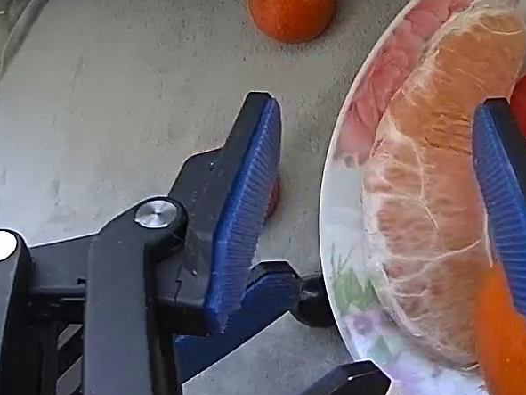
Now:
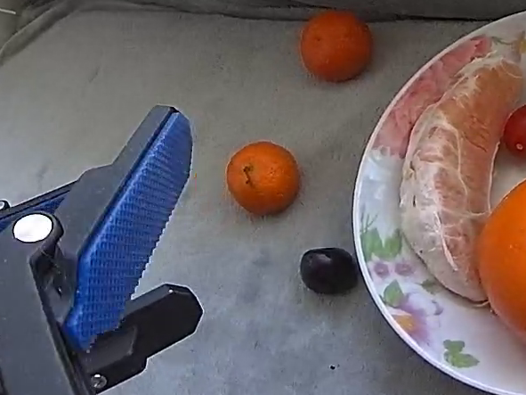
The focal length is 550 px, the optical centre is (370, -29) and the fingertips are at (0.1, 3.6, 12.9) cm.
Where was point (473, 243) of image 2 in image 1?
[451, 293]
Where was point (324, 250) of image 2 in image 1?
[303, 284]
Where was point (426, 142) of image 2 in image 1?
[372, 160]
